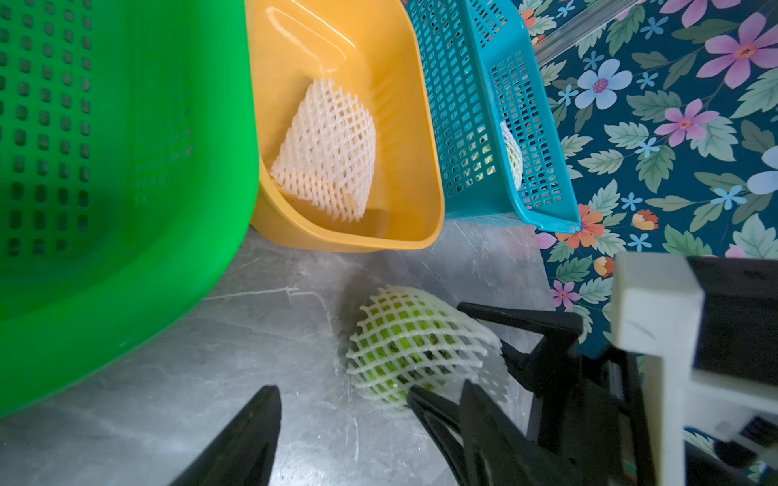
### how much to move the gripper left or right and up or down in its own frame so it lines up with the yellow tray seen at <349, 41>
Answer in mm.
The sideways and vertical offset from the gripper's axis to the yellow tray seen at <349, 41> is 28 millimetres left and 139 millimetres up.

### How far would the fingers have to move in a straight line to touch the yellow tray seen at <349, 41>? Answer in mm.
About 323 millimetres from the yellow tray seen at <349, 41>.

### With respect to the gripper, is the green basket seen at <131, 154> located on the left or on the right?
Left, no doubt.

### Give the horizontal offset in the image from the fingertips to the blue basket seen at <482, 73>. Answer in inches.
About 4.0 inches right, I think.

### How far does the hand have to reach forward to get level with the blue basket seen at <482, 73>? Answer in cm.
Roughly 23.4 centimetres ahead of the tips.

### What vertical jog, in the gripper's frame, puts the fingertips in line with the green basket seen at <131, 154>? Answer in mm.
For the arm to point straight at the green basket seen at <131, 154>, its up/down shift in gripper coordinates is 63 millimetres up.

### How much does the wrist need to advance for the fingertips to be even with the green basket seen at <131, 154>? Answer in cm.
The green basket seen at <131, 154> is 8.8 centimetres ahead.

